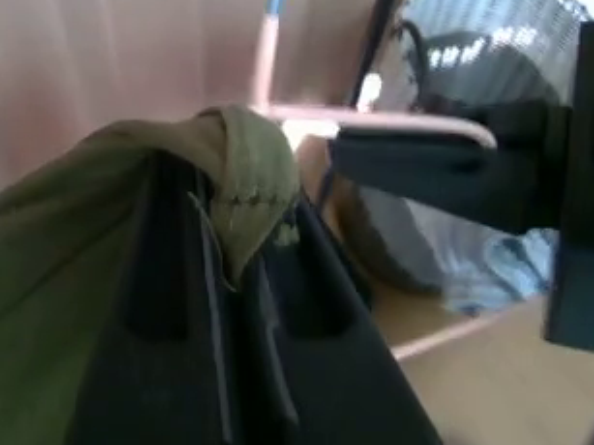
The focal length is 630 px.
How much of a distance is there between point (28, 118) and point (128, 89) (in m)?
0.174

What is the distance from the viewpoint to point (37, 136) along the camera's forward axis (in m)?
0.947

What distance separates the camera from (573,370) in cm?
131.0

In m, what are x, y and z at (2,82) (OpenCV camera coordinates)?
(-0.409, -0.196, 0.821)

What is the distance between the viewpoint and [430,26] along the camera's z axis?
1.173 metres

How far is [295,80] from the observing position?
126.0 cm

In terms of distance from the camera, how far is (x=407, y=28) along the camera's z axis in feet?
3.067

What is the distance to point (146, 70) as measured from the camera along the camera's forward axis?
978 millimetres

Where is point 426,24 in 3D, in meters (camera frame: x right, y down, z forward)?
(0.220, -0.349, 1.156)

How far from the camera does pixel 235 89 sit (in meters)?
1.147

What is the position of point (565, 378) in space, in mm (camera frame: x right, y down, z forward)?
(473, 278, 1296)

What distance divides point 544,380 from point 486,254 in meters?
0.555

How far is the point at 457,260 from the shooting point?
0.909m

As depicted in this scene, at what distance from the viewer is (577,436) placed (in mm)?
1247
